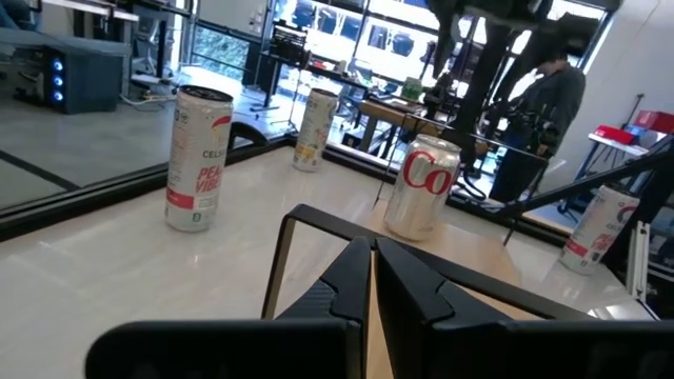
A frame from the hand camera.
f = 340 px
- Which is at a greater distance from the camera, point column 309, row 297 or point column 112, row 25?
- point column 112, row 25
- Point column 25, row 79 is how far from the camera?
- 7.6 feet
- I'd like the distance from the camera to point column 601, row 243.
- 2.0 feet
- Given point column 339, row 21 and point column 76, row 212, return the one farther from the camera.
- point column 339, row 21
